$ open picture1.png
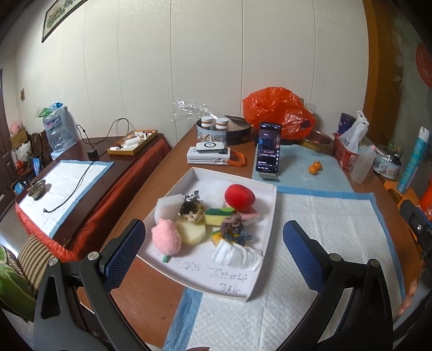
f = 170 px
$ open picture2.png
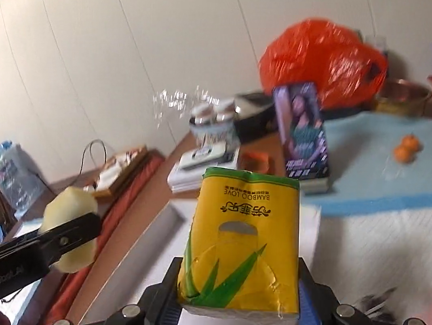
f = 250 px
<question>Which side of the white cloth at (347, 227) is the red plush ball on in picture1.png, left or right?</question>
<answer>left</answer>
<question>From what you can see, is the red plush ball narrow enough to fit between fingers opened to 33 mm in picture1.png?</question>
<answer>nope</answer>
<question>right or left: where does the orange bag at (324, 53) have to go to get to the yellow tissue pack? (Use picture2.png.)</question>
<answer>left</answer>
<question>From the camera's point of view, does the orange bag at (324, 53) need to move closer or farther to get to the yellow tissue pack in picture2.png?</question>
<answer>closer</answer>
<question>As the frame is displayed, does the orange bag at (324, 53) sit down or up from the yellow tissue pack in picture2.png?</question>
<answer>up</answer>
